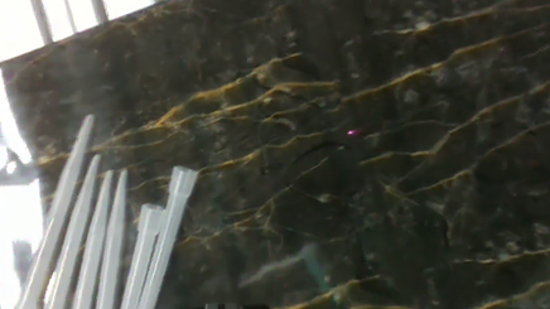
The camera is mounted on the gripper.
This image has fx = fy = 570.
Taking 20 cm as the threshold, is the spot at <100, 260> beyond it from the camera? yep
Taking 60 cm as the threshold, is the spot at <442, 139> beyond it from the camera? nope
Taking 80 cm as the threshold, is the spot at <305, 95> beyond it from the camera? nope
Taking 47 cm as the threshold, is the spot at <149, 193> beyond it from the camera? nope
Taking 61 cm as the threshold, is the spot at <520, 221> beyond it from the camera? nope
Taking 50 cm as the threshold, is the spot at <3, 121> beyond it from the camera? nope
